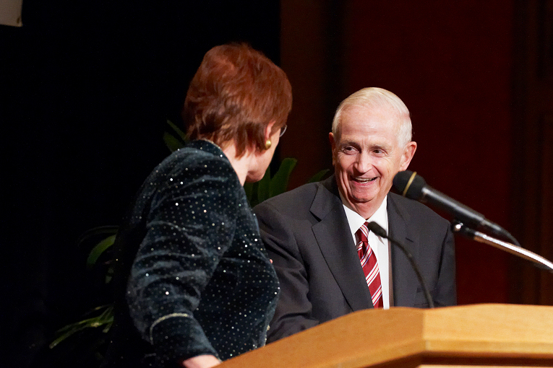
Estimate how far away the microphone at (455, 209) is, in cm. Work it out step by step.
Opposite edges: (393, 179), (518, 241)
Actual size across the line of sight ≈ 21.4 cm
Apparent size = sqrt((518 - 393)^2 + (241 - 179)^2) = 140 px
Focal length ≈ 4010 px
Distance from the camera = focal length * actual size / apparent size = 4010 * 21.4 / 140 = 613.0 cm
